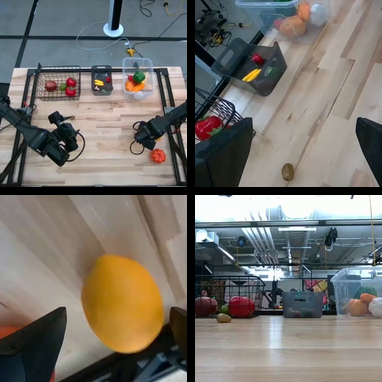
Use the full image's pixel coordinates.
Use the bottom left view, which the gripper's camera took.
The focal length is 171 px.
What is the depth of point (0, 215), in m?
0.10
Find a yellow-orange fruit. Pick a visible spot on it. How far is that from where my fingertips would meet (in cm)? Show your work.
Where the fingertips would meet: pixel (123, 316), depth ≈ 10.9 cm
Yellow-orange fruit: pixel (122, 302), depth ≈ 10.2 cm
Forward = object depth - fingertip depth = 10.2 - 10.9 = -0.7 cm
Right of the fingertips ≈ -0.1 cm
Down from the fingertips ≈ -1.0 cm
Distance = √(forward² + right² + down²) = √((-0.7)² + (-0.1)² + (-1.0)²) = 1.2 cm
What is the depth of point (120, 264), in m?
0.11
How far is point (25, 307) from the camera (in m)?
0.15
